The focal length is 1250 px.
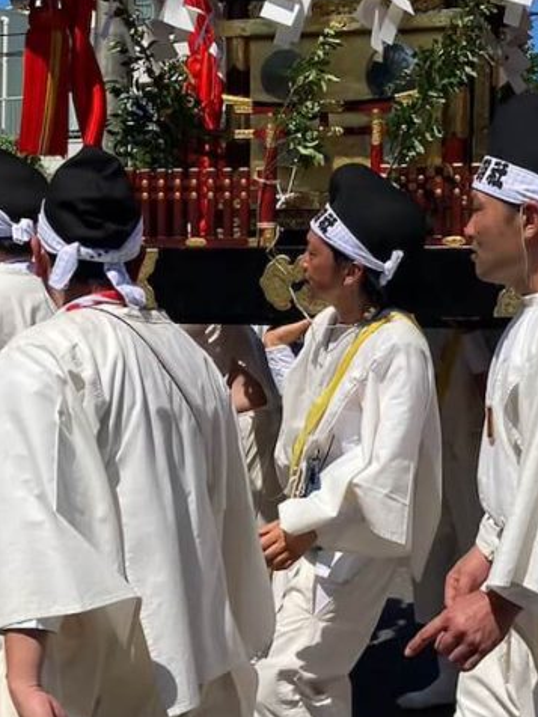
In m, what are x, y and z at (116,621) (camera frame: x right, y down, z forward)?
(-0.25, 0.44, 2.10)

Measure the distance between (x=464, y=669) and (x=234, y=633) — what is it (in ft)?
1.56

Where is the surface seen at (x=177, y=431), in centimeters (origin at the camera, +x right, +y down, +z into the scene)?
(-16, 13, 222)

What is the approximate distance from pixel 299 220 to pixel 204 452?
2.64 m

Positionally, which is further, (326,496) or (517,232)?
(326,496)

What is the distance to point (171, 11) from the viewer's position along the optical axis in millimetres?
5138

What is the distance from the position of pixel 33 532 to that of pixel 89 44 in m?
3.71

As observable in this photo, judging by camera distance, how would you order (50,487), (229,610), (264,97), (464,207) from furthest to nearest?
1. (264,97)
2. (464,207)
3. (229,610)
4. (50,487)

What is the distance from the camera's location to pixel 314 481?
10.5 ft

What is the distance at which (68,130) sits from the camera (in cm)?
560

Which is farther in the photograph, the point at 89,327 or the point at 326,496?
the point at 326,496

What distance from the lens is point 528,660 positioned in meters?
2.38

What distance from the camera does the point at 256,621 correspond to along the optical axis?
8.25 feet

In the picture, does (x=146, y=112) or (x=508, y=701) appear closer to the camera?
(x=508, y=701)

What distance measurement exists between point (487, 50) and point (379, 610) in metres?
2.54

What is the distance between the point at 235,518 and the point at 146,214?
2540 mm

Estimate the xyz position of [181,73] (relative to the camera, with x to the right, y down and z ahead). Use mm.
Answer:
(-377, -1235, 5378)

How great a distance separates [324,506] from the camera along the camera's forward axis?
298 cm

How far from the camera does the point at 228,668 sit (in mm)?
2260

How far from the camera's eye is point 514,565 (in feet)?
6.68

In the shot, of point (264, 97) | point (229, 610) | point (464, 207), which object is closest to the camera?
point (229, 610)

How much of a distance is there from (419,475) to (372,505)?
0.23 meters

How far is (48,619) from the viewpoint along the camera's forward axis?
6.47 feet
